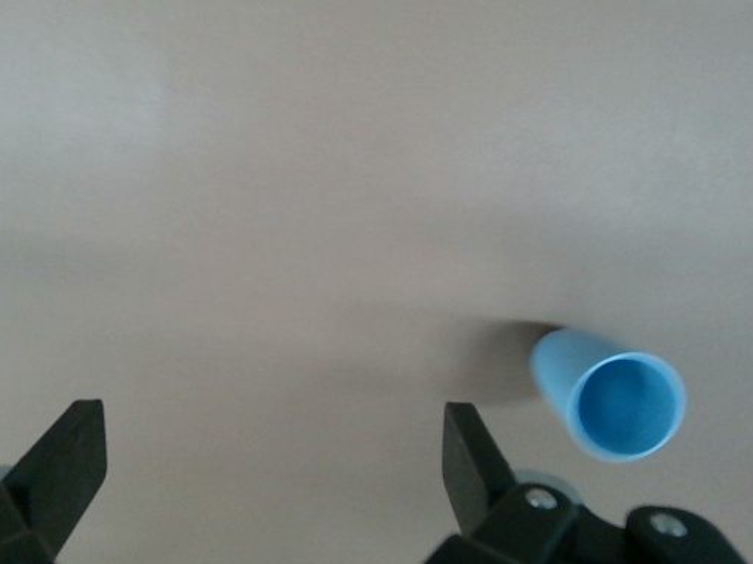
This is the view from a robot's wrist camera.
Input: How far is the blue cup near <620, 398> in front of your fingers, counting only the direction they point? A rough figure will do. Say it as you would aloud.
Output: eleven inches
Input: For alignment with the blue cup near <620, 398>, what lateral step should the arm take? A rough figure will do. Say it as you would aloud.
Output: right: ten inches
